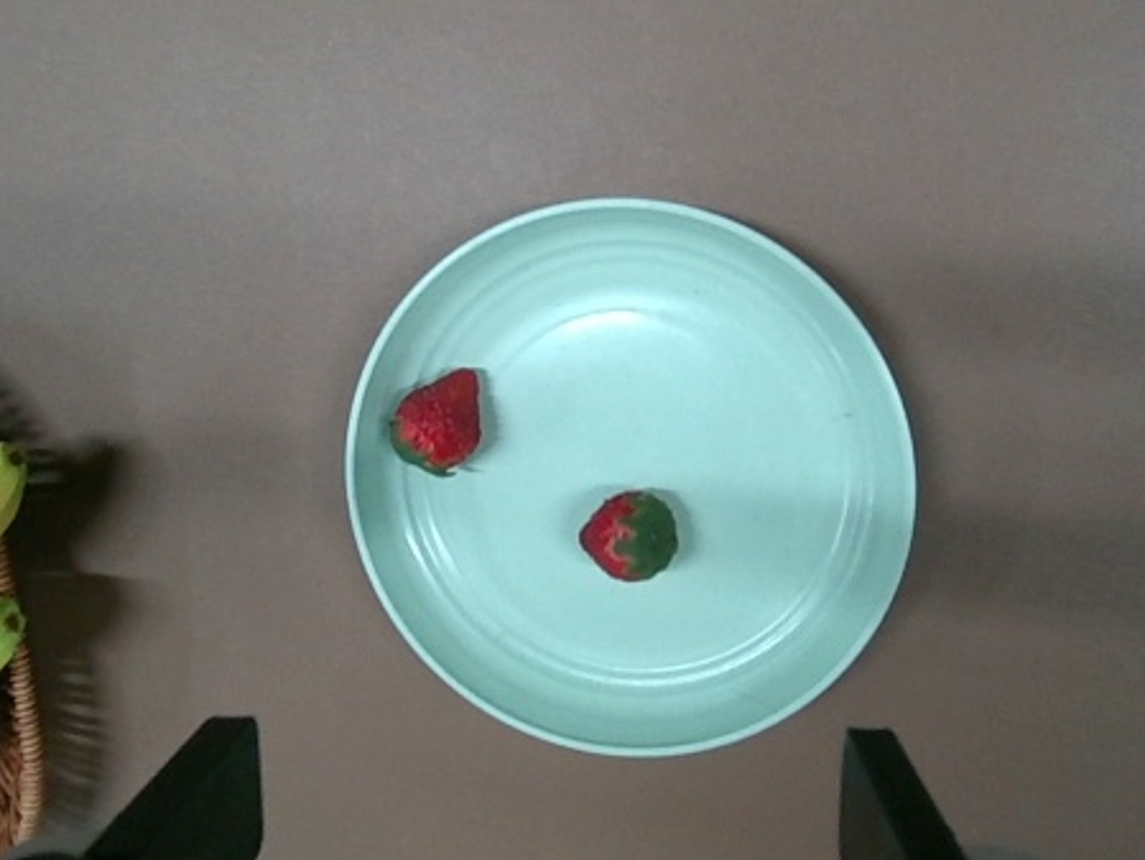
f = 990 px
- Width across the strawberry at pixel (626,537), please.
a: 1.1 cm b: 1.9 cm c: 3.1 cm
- c: 3.1 cm
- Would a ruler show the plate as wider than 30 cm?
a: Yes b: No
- b: No
